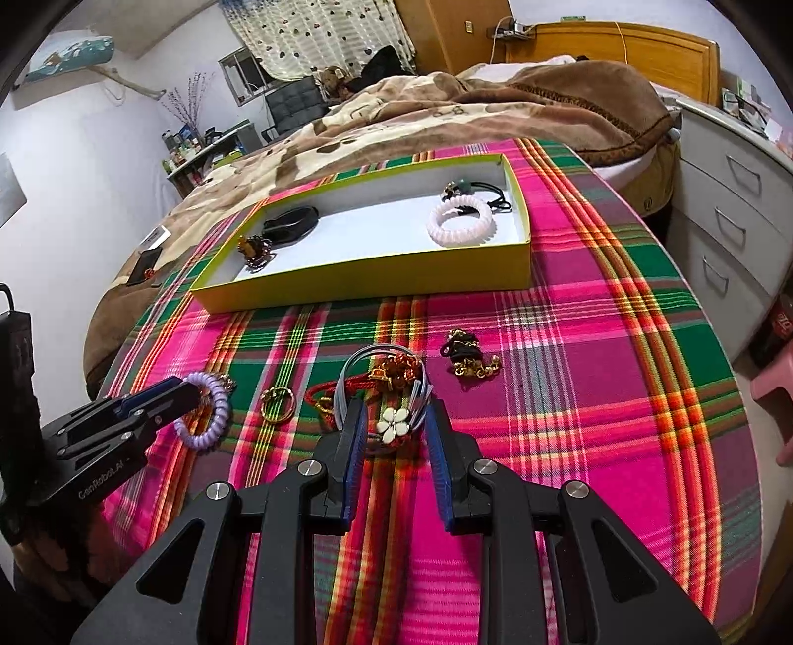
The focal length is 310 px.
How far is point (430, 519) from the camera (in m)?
0.107
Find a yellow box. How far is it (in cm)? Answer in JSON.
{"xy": [370, 214], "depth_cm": 28.3}
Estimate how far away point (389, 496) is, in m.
0.118
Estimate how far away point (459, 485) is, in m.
0.068
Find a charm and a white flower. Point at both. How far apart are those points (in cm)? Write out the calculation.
Charm: at (257, 249), depth ~ 28.2 cm
White flower: at (392, 424), depth ~ 12.3 cm
Gap across the image ~ 18.6 cm
Depth gap = 28.2 - 12.3 = 15.9 cm
Distance = sqrt(gap across the image**2 + depth gap**2) = sqrt(18.6**2 + 15.9**2) = 24.5 cm
